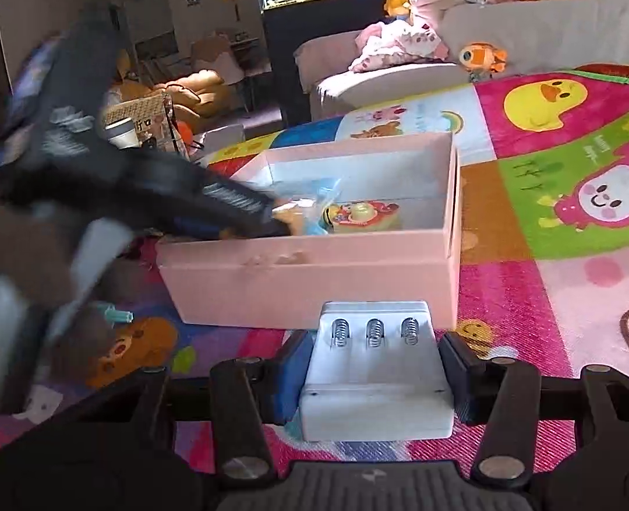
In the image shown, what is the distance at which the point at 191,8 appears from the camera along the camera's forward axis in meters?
5.09

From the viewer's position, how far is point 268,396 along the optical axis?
0.09 meters

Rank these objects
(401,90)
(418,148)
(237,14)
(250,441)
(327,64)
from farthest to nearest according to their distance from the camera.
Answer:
(237,14)
(327,64)
(401,90)
(418,148)
(250,441)

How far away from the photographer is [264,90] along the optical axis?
13.470 ft

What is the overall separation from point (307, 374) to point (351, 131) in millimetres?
498

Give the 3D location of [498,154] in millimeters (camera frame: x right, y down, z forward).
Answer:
(204, -114, 446)

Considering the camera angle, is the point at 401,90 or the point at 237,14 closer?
the point at 401,90

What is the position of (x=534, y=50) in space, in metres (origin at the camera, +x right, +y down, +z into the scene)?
(0.725, -0.694, 1.207)

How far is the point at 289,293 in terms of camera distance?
266 mm

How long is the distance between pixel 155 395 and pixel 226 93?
2711 mm

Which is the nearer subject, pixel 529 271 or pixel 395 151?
pixel 529 271

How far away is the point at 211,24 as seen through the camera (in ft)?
17.13

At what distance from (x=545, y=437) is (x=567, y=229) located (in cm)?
20.5

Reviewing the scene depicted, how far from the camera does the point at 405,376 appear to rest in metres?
0.11

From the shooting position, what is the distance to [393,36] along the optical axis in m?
1.93

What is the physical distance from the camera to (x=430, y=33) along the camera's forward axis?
183.3 centimetres

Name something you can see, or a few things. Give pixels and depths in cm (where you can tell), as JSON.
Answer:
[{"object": "white battery case", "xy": [376, 369], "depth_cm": 11.8}, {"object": "pink box", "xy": [309, 275], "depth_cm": 25.2}, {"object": "teal toy", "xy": [111, 313]}, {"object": "colourful play mat", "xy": [571, 252], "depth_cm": 28.1}]
